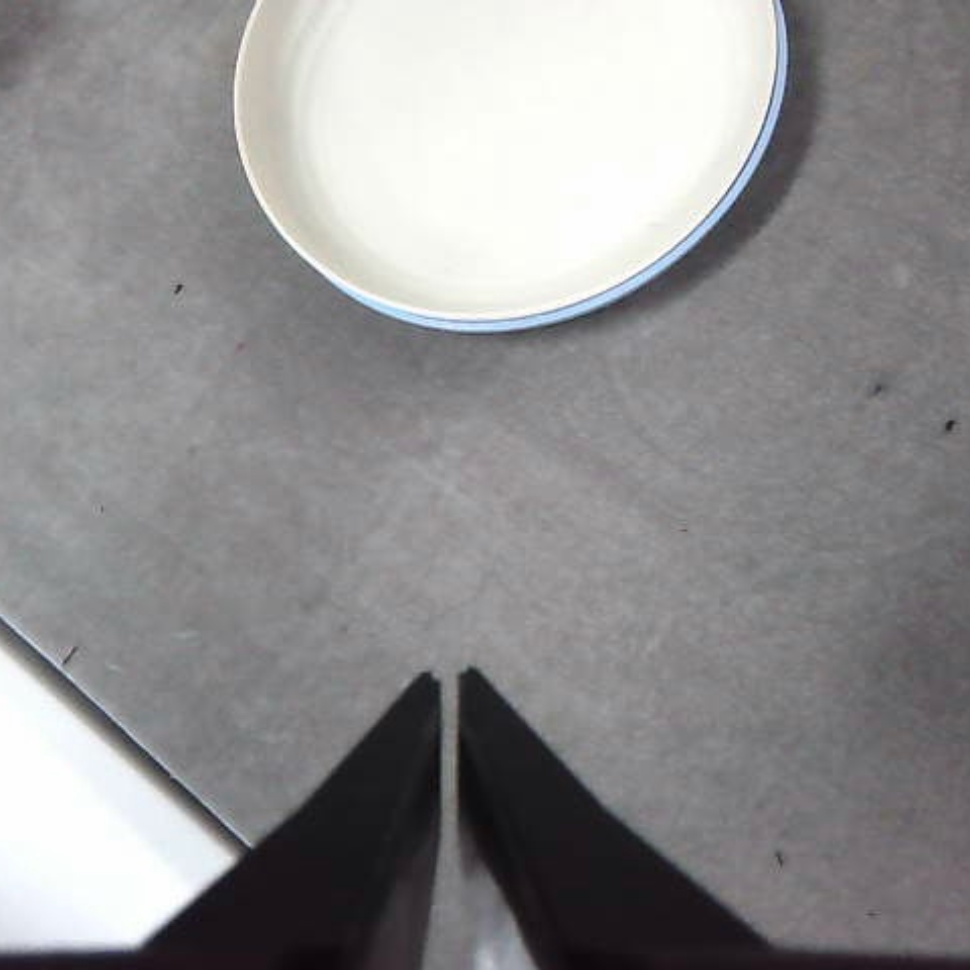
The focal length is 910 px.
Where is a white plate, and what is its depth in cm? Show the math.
Pixel: (498, 148)
Edge pixels: (243, 166), (756, 166)
Size in the image = 756 − 243 = 513 px
Real size ≈ 19.0 cm
Distance from the camera = focal length × real size ÷ size in the image = 910 × 19.0 ÷ 513 = 33.7 cm
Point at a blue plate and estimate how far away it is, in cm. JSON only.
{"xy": [732, 197], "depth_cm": 31.0}
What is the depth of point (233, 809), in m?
0.328
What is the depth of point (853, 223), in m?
0.322
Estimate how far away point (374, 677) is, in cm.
32.7
